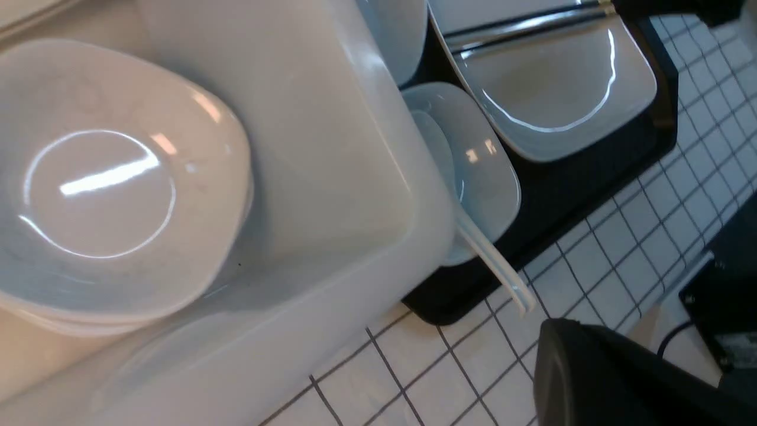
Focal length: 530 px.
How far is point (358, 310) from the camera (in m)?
0.195
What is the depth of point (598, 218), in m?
0.490
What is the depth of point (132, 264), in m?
0.245
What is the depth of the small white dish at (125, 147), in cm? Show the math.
True size ≈ 12.4 cm
Opposite edges: (125, 55), (125, 323)
Size in pixels = 323 - 55 = 268 px
Depth = focal length * true size / size in pixels = 530 * 12.4 / 268 = 24.5 cm
